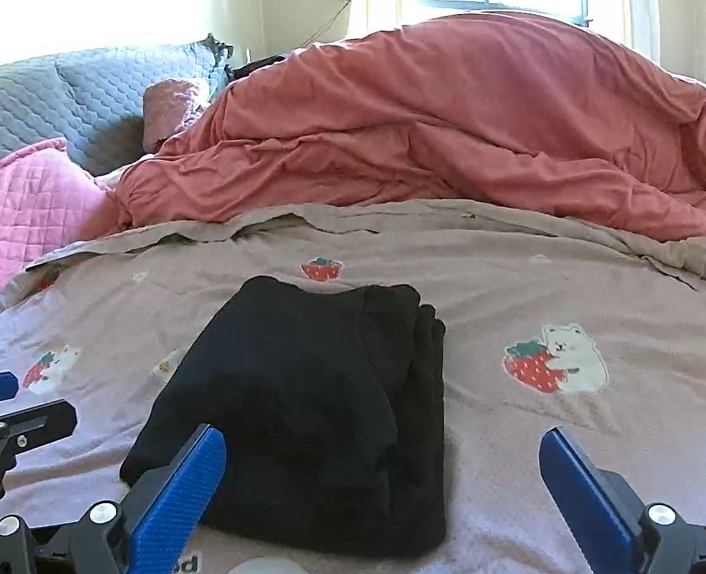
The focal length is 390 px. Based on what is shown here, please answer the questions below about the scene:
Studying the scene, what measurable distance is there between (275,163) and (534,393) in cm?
56.4

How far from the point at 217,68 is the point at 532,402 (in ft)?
6.555

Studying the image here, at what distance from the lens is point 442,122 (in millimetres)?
592

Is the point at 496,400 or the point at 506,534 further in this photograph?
the point at 496,400

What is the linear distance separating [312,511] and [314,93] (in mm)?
637

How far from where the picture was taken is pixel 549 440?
9.4cm

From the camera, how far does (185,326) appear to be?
1.390 feet

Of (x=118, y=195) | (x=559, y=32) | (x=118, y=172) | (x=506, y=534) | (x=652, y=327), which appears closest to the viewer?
(x=506, y=534)

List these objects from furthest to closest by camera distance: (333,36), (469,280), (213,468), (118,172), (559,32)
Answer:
(333,36)
(118,172)
(559,32)
(469,280)
(213,468)

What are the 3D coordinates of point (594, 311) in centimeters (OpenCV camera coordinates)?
(25.2, 2.1, 35.5)

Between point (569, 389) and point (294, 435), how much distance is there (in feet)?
0.709

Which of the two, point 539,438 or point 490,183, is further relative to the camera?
point 490,183

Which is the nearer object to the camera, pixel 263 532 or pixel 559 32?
pixel 263 532

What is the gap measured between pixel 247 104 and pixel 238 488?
0.696 metres

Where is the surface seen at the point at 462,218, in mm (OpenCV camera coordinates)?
(157, -101, 550)

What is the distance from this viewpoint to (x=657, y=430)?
0.216 metres

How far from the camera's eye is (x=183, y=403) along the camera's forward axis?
0.233m

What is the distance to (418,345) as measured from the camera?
0.298m

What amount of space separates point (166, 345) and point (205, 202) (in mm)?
349

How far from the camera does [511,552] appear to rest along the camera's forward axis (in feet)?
0.545

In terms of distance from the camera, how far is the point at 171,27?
1.513 metres

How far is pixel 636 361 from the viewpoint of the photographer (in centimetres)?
28.2

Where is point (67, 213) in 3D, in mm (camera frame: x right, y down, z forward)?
(-667, -186, 726)
